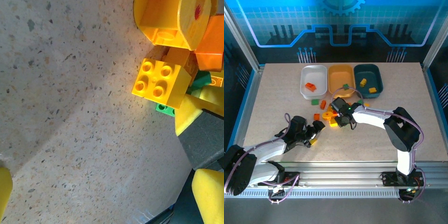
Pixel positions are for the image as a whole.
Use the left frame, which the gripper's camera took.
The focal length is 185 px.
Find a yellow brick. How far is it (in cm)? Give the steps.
Position in the image: (160, 84)
Endpoints: (155, 101), (169, 62)
Span in the image = √((169 - 155)² + (101 - 62)²) = 41 px
Actual span ≈ 3.1 cm
Distance from the camera = focal length · actual span / span in the image = 185 · 3.1 / 41 = 14.0 cm
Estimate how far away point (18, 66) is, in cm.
8.0
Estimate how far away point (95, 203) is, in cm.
18.2
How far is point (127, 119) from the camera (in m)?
0.170
